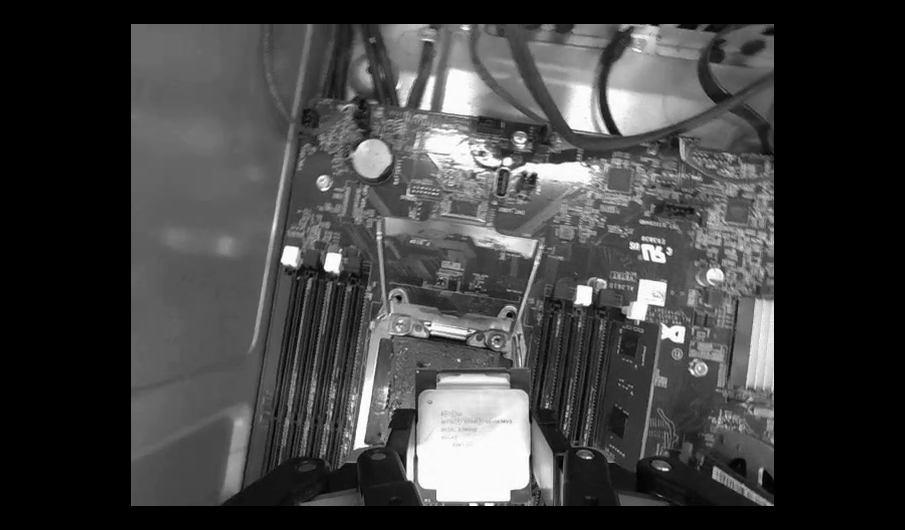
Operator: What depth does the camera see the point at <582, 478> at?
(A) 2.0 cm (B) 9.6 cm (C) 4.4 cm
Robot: (B) 9.6 cm
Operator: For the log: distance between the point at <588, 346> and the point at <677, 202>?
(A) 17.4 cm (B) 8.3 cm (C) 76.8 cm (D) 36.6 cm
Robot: (B) 8.3 cm
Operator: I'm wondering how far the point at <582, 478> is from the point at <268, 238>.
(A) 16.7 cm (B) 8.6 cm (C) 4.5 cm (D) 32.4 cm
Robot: (A) 16.7 cm
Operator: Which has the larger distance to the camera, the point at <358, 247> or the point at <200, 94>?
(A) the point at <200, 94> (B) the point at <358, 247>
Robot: (B) the point at <358, 247>
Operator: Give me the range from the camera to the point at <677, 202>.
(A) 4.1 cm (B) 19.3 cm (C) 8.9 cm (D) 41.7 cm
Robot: (B) 19.3 cm
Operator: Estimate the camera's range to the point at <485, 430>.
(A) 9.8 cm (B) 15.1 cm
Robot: (B) 15.1 cm
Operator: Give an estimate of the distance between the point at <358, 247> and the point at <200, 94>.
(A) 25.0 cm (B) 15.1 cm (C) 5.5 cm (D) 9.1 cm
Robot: (D) 9.1 cm
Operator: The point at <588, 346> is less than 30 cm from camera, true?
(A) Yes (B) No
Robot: (A) Yes
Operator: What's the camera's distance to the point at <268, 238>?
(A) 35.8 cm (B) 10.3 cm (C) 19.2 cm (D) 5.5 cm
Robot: (C) 19.2 cm
